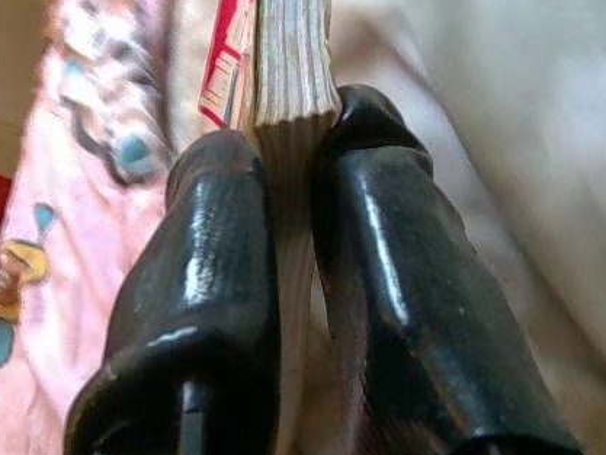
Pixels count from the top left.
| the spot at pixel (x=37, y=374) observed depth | 391mm |
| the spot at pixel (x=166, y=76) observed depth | 428mm |
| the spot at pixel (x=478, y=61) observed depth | 187mm |
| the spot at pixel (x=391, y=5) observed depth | 227mm |
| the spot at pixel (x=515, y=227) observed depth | 166mm |
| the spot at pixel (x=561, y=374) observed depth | 153mm |
